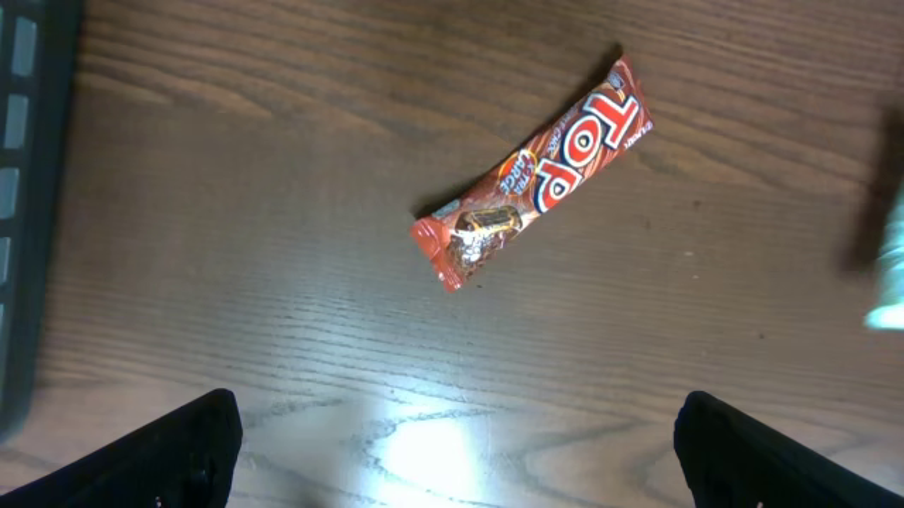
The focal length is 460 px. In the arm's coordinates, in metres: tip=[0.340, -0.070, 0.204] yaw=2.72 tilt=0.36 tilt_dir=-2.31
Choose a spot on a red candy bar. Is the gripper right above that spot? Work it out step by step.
Red candy bar: pixel (475, 225)
Where the gripper would land: (415, 269)
Offset right in the image: about 0.036 m
Offset up in the image: about 0.030 m
Image right, in the arm's axes = (cos(yaw), sin(yaw)) = (cos(2.72), sin(2.72)) = (-0.912, 0.409)
Image up, in the arm's axes = (-sin(yaw), cos(yaw)) = (-0.409, -0.912)
Move = offset right * image right + offset up * image up = 0.036 * (-0.912, 0.409) + 0.030 * (-0.409, -0.912) = (-0.045, -0.013) m
New position = tip + move = (0.340, -0.070) + (-0.045, -0.013) = (0.295, -0.083) m
Length of the move = sqrt((-0.045)^2 + (-0.013)^2) = 0.047 m
Lined up (within 0.02 m)? 0.047 >= 0.02, so no
